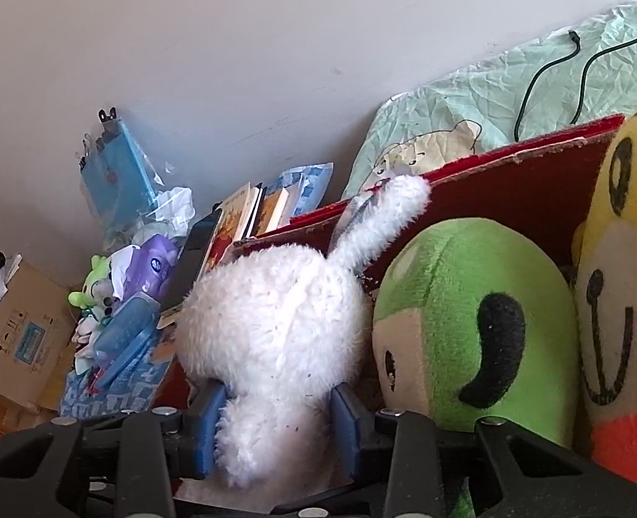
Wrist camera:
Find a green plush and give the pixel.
[473, 322]
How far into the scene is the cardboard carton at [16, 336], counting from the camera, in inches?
39 inches
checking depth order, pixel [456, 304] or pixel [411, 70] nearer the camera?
pixel [456, 304]
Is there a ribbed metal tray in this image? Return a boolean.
false
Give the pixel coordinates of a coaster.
I can't see the coaster here.
